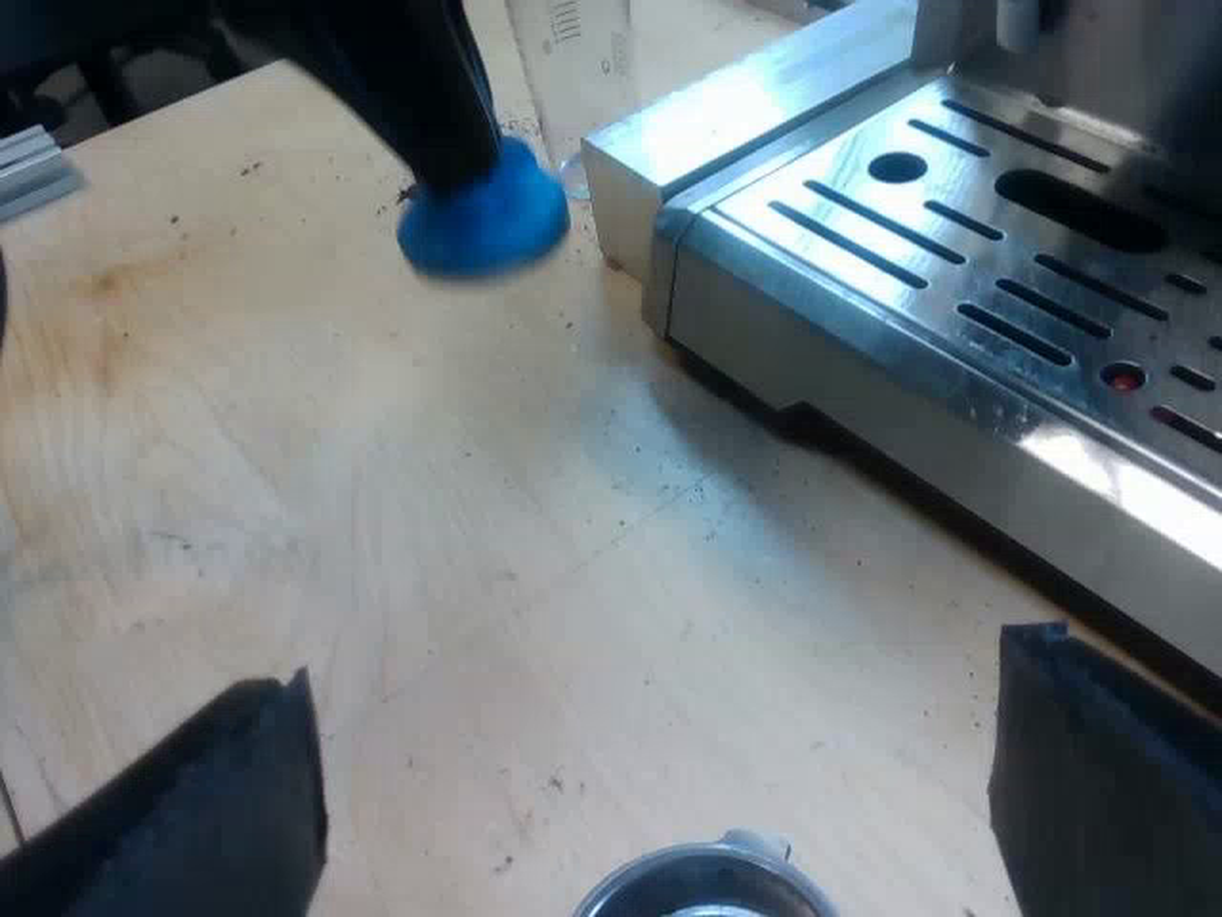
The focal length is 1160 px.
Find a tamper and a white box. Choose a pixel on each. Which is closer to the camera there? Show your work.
Tamper: pixel (485, 214), depth ≈ 31.5 cm
White box: pixel (573, 58), depth ≈ 45.0 cm
Comparison: 31.5 < 45.0
Closer to the camera: tamper
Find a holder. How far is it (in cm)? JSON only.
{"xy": [697, 885], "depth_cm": 25.1}
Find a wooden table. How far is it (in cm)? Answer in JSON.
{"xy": [478, 554], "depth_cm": 36.3}
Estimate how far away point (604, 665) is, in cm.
32.7
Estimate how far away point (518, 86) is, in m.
0.578
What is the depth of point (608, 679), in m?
0.324
